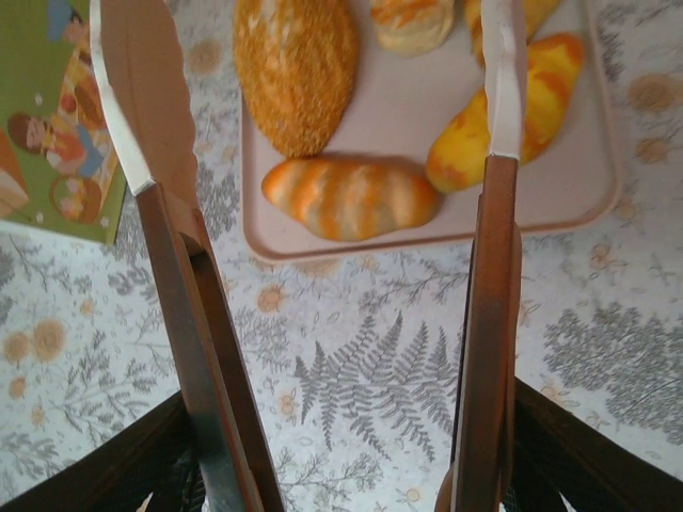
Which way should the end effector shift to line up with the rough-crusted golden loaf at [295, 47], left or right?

left

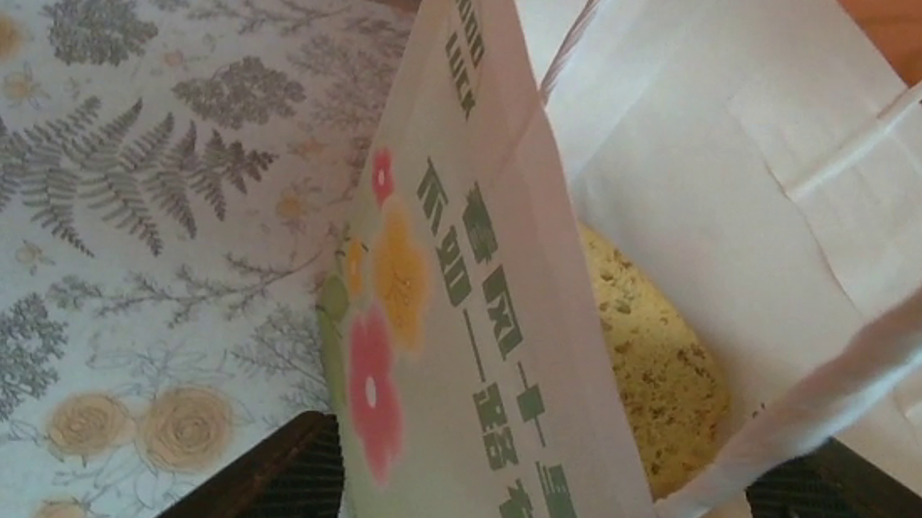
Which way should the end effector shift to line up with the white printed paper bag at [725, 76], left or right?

right

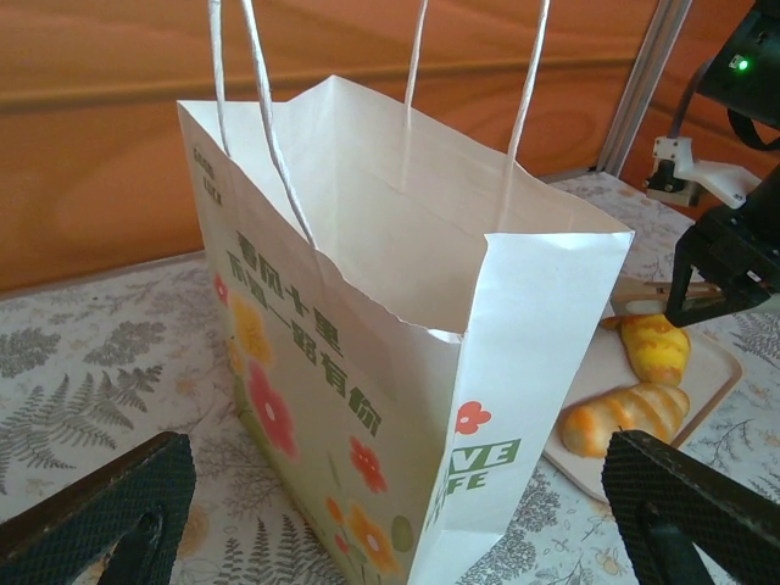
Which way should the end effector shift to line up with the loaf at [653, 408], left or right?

right

